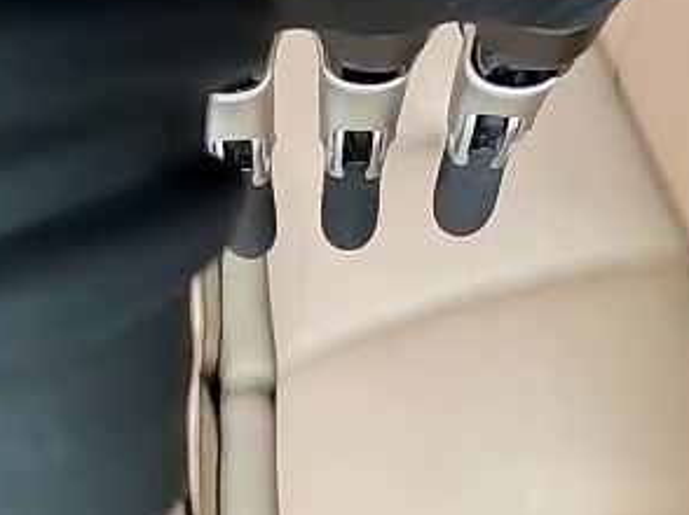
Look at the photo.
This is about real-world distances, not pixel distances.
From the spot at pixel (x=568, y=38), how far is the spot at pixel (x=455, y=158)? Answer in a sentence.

The direct distance between the spot at pixel (x=568, y=38) and the spot at pixel (x=455, y=158) works out to 2in.

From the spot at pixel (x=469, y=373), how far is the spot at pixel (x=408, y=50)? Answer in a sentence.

The direct distance between the spot at pixel (x=469, y=373) and the spot at pixel (x=408, y=50) works out to 19in.

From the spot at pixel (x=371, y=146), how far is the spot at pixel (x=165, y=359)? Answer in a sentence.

The direct distance between the spot at pixel (x=371, y=146) and the spot at pixel (x=165, y=359) works out to 5in.

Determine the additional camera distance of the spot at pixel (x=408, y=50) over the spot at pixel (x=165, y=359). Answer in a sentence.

The depth of the spot at pixel (x=408, y=50) minus the depth of the spot at pixel (x=165, y=359) comes out to 3in.

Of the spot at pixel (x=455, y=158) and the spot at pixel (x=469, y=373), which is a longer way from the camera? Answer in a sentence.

Out of the spot at pixel (x=455, y=158) and the spot at pixel (x=469, y=373), the one further from the camera is the spot at pixel (x=469, y=373).

